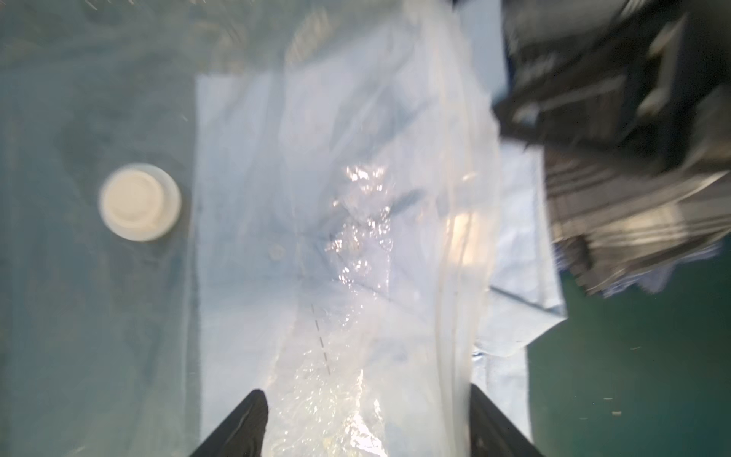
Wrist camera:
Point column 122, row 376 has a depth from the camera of eighteen centimetres.
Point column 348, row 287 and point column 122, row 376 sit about seventeen centimetres from each other.
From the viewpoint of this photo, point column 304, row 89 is twenty-one centimetres away.
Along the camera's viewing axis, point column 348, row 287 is nineteen centimetres out.
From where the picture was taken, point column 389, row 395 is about nineteen centimetres away.
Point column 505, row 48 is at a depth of twenty centimetres.
